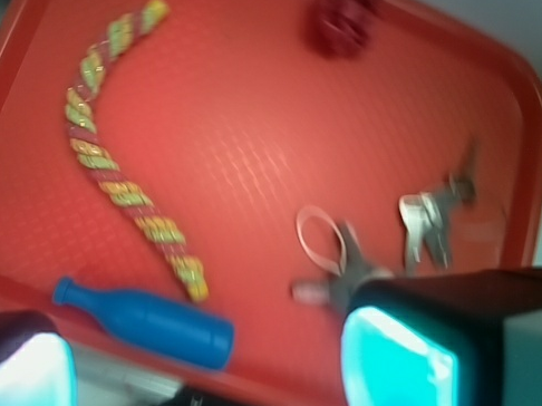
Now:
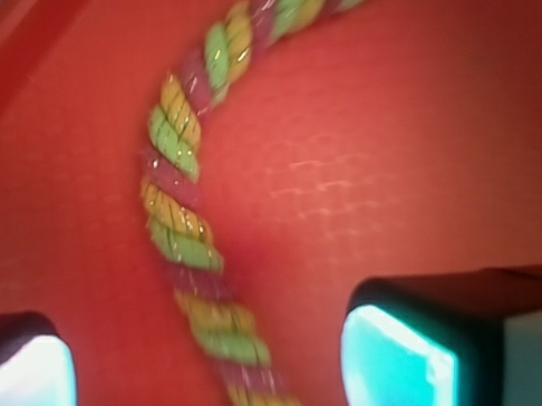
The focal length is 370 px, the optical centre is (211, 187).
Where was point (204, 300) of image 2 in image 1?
[111, 183]
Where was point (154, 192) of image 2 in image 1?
[75, 141]
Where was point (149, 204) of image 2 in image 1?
[75, 147]
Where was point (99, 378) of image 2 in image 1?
[75, 244]
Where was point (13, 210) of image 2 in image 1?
[10, 174]
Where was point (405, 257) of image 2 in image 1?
[212, 142]
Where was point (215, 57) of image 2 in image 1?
[86, 72]
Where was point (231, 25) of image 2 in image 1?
[89, 56]
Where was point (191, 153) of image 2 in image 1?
[88, 119]
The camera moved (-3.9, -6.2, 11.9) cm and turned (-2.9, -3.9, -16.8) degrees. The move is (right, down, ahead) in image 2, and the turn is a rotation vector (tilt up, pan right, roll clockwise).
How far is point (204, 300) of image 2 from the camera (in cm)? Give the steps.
Same point in image 1: (111, 183)
Lens distortion: small
Corrected for the turn = (111, 183) rotated by (2.9, 3.9, 16.8) degrees = (145, 140)
Disparity in y = 140 - 300 = -160 px
Pixels from centre = 140 - 187 = -47 px
Depth = (focal length * move down - pixels from centre * move ahead) / disparity = (370 * (-6.2) - (-47) * 11.9) / (-160) = (-2294 - (-559.3)) / (-160) = -1734.7 / (-160) = 10.8 cm
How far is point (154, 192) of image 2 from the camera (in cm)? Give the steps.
Same point in image 1: (75, 141)
Lens distortion: small
Corrected for the turn = (75, 141) rotated by (2.9, 3.9, 16.8) degrees = (123, 90)
Disparity in y = 90 - 192 = -102 px
Pixels from centre = 90 - 187 = -97 px
Depth = (focal length * move down - pixels from centre * move ahead) / disparity = (370 * (-6.2) - (-97) * 11.9) / (-102) = (-2294 - (-1154.3)) / (-102) = -1139.7 / (-102) = 11.2 cm
